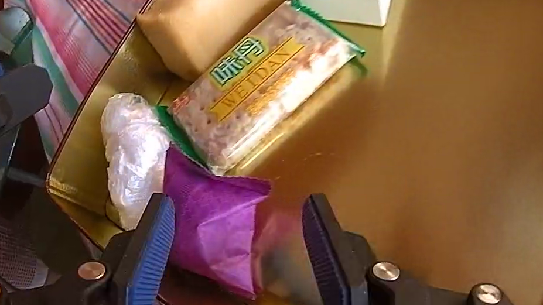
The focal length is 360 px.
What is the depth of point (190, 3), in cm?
19.0
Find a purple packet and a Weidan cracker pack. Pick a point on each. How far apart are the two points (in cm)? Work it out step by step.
Purple packet: pixel (219, 225), depth ≈ 14.3 cm
Weidan cracker pack: pixel (263, 89), depth ≈ 17.9 cm
Difference in the image plane ≈ 6.1 cm
Depth difference = 17.9 - 14.3 = 3.6 cm
Distance = √(difference in the image plane² + depth difference²) = √(6.1² + 3.6²) = 7.1 cm
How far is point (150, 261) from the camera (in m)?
0.09
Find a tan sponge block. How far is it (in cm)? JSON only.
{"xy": [208, 13], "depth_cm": 19.3}
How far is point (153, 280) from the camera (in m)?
0.09
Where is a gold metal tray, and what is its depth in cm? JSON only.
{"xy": [509, 119], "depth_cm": 14.2}
